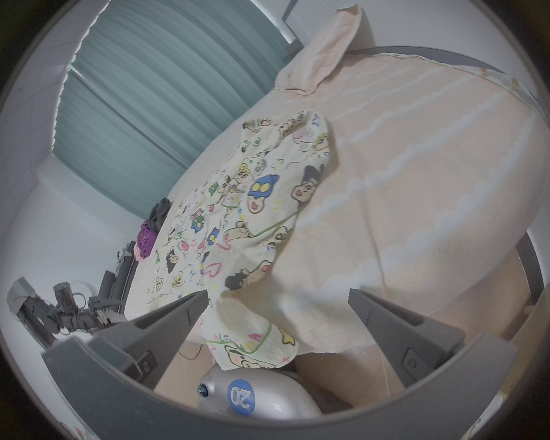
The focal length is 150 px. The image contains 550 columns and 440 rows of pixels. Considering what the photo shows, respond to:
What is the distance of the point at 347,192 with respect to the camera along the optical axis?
0.471 ft

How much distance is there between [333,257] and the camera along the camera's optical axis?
0.401ft

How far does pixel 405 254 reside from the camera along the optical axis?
0.089 meters

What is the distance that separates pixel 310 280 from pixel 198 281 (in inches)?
6.79

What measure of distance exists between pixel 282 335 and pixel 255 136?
37.2 cm

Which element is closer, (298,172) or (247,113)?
(298,172)

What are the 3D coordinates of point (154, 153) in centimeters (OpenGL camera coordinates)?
(-149.5, 82.4, -142.9)

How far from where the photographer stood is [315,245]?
0.138 metres

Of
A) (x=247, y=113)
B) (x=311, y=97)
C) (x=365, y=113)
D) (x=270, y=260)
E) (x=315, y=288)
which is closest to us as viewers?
(x=315, y=288)

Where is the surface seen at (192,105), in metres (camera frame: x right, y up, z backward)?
(-0.846, 1.183, -1.162)

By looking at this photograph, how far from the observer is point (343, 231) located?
0.421ft

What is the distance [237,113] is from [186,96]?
0.575 meters

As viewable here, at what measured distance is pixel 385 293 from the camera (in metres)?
0.088

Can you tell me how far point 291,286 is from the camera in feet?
0.434

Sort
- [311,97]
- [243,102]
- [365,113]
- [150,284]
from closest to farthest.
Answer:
[365,113] < [311,97] < [150,284] < [243,102]

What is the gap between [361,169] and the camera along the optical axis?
146 mm

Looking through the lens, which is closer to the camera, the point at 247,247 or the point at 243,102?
the point at 247,247

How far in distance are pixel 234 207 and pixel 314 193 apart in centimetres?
13.7

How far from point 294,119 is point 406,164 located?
0.659ft

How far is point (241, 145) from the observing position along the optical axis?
14.17 inches

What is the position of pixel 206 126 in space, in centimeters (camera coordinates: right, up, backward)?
(-73.5, 101.8, -136.4)

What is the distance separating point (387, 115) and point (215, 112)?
1.669 m
